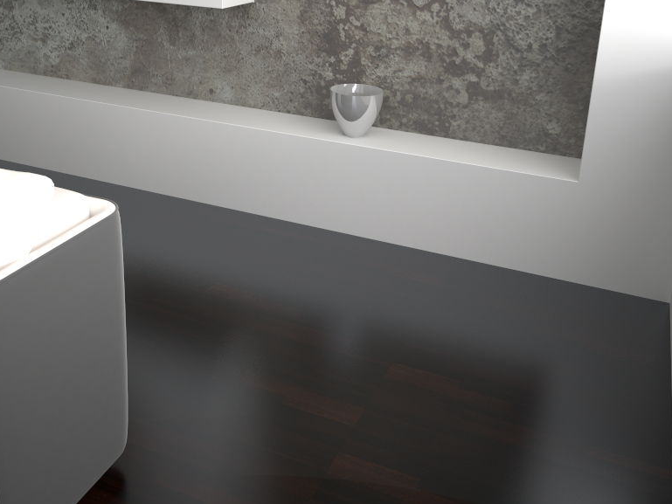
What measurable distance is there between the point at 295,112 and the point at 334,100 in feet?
1.28

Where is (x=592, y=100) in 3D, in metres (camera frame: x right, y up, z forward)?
(0.88, 0.52, 2.63)

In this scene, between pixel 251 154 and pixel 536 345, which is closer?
pixel 536 345

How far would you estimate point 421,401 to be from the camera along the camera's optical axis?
2.22m

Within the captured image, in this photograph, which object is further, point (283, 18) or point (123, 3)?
point (123, 3)

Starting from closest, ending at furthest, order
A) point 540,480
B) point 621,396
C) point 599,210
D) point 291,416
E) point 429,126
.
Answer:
1. point 540,480
2. point 291,416
3. point 621,396
4. point 599,210
5. point 429,126

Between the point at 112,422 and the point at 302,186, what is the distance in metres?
1.59

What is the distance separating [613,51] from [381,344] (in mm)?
1234

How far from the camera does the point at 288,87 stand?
3.34 m

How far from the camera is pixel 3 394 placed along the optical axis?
4.58ft

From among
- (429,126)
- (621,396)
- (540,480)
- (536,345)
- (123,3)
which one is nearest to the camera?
(540,480)

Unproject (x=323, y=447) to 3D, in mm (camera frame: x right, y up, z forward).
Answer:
(-33, -481, 2021)

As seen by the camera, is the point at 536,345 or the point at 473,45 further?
the point at 473,45

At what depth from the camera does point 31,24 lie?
12.3ft

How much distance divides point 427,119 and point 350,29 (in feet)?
1.62

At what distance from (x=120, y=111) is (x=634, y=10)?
7.11ft

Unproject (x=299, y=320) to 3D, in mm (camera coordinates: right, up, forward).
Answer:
(-120, -217, 2562)

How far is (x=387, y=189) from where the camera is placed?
3.05 meters

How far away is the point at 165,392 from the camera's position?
2178 mm

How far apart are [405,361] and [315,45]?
149 cm

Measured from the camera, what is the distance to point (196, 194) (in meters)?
3.41

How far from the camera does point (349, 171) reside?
3081mm

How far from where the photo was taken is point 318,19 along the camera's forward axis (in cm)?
317
